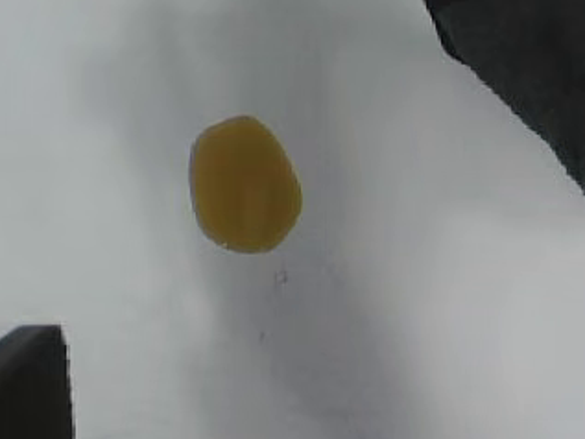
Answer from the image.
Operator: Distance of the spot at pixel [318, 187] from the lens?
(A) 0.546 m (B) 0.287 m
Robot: B
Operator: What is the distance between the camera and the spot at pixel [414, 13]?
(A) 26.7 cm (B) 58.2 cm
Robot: A
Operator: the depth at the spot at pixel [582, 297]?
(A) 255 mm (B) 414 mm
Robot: A
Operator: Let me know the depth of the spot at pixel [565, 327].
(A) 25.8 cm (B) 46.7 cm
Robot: A
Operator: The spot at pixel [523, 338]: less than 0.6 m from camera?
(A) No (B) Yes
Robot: B
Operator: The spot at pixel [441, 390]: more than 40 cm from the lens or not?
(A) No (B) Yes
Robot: A
